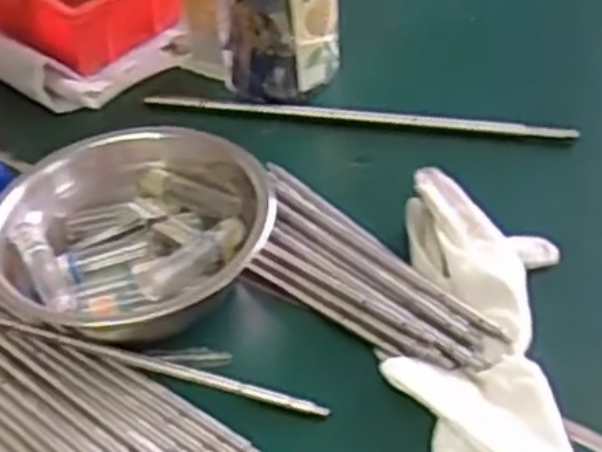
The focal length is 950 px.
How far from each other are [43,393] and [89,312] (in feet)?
0.127

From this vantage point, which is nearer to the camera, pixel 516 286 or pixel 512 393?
pixel 512 393

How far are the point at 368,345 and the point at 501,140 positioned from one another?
6.38 inches

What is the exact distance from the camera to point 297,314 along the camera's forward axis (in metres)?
0.437

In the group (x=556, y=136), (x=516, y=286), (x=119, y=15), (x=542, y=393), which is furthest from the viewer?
(x=119, y=15)

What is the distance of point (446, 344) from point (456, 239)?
0.061m

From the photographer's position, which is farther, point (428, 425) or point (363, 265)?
point (363, 265)

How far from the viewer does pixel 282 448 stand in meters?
0.377

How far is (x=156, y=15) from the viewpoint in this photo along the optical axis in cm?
61.2

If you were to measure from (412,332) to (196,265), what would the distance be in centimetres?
9.8

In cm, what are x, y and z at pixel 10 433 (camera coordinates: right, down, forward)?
(-11.6, 8.3, 37.4)

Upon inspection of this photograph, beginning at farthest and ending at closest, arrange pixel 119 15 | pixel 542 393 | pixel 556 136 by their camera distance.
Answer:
pixel 119 15 > pixel 556 136 > pixel 542 393

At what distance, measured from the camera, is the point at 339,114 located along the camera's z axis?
1.780 feet

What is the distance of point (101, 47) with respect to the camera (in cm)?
58.6

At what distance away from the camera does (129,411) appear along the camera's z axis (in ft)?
1.292

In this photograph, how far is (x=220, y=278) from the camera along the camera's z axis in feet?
1.332

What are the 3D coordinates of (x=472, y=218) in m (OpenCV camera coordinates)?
(0.081, -0.003, 0.450)

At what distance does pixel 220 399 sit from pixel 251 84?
22.5 cm

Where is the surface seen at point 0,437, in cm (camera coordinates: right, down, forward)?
(-11.9, 8.4, 37.3)

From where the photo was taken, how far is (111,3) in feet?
1.870

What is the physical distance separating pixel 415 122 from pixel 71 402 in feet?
0.818

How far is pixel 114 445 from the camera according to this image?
372 millimetres

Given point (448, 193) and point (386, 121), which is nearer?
point (448, 193)
